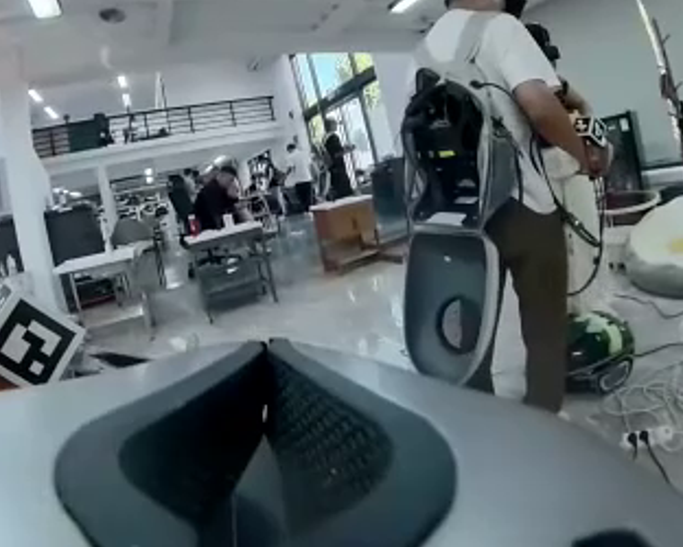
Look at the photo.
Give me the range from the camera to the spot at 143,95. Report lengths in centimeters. 316.7 cm
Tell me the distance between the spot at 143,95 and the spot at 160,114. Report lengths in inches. 14.3 in
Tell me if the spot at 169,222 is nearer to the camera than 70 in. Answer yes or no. no
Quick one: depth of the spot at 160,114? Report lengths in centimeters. 329.8 cm
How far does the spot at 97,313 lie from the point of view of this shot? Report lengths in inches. 100.7 in
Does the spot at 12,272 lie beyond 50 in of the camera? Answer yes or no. yes
